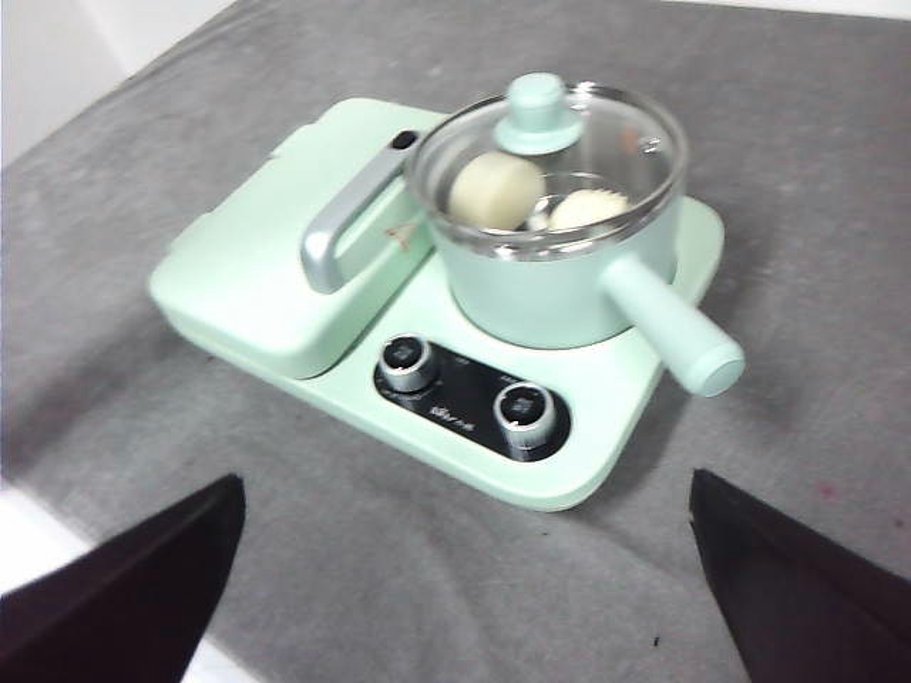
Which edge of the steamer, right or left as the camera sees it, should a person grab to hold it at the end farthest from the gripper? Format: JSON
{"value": "right"}
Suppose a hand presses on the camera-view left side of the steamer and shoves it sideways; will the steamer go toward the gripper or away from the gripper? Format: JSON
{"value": "away from the gripper"}
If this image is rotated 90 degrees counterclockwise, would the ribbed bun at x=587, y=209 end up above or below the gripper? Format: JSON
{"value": "above"}
